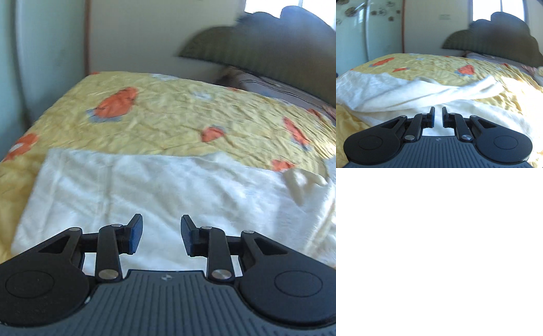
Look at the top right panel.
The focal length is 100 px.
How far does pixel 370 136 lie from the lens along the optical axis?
0.049 metres

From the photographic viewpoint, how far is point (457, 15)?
3.913 feet

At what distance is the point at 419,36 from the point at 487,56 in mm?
1183

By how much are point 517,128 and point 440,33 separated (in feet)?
5.167

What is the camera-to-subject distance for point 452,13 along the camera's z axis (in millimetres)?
1197

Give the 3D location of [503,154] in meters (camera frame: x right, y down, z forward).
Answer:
(0.036, 0.037, 0.035)

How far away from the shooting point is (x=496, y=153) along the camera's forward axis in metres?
0.038

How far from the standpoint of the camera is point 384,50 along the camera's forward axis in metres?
1.190

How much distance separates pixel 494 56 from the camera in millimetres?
1304

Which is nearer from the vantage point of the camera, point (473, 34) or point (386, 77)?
point (386, 77)

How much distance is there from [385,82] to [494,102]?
0.376m

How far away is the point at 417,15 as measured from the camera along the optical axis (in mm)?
1308

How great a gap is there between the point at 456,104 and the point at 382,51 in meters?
1.370

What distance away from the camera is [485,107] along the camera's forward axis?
0.235 meters

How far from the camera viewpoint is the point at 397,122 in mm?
78

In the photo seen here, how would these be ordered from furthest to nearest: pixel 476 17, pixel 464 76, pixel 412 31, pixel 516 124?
pixel 412 31 → pixel 476 17 → pixel 464 76 → pixel 516 124

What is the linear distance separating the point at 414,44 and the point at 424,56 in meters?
1.009

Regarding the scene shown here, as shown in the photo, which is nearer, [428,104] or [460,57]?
[428,104]

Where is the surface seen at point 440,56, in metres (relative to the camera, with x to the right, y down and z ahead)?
(0.020, -0.260, 0.790)

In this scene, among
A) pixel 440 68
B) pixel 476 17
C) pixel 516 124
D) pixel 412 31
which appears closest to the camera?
pixel 516 124

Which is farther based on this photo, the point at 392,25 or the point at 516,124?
the point at 392,25

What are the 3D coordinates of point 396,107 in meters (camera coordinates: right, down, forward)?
(-0.103, 0.049, 0.216)

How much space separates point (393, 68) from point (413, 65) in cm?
12.5
